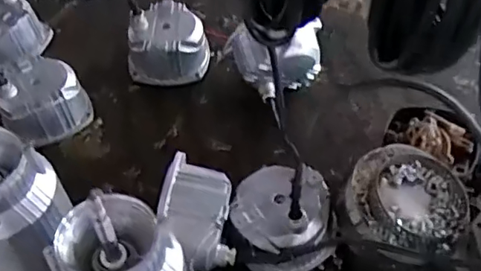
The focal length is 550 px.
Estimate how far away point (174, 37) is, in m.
0.862
